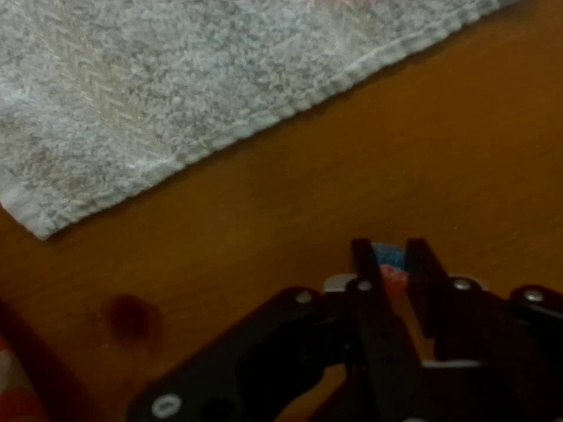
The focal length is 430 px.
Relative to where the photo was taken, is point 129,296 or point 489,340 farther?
point 129,296

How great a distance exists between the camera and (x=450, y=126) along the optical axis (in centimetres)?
16.7

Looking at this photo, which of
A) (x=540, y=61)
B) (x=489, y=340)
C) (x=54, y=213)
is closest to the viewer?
(x=489, y=340)

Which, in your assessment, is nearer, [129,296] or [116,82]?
[116,82]

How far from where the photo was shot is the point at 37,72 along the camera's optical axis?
0.534ft

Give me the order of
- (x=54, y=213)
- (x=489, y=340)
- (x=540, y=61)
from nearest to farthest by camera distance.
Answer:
(x=489, y=340) < (x=540, y=61) < (x=54, y=213)

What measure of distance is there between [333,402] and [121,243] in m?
0.136

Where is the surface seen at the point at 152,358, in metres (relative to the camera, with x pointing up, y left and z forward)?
(-0.073, 0.063, 0.217)

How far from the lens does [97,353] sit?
0.217m

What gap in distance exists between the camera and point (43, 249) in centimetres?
19.6

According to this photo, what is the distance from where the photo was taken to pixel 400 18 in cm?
15.1

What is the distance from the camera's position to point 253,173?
0.178m

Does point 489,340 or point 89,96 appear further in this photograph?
point 89,96

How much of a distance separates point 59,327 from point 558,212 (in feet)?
0.766

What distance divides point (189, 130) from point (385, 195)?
3.28 inches

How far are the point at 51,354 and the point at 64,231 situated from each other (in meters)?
0.069

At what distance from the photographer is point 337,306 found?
0.408 ft

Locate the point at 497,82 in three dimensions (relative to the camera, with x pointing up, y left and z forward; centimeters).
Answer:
(4.9, -8.3, 16.0)

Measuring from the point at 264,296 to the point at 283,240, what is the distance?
0.101 ft

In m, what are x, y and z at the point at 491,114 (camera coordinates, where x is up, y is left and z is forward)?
(0.038, -0.083, 0.164)

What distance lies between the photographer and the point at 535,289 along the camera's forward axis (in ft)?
0.385

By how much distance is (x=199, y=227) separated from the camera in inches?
7.43

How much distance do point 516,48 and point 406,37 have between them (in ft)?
0.140
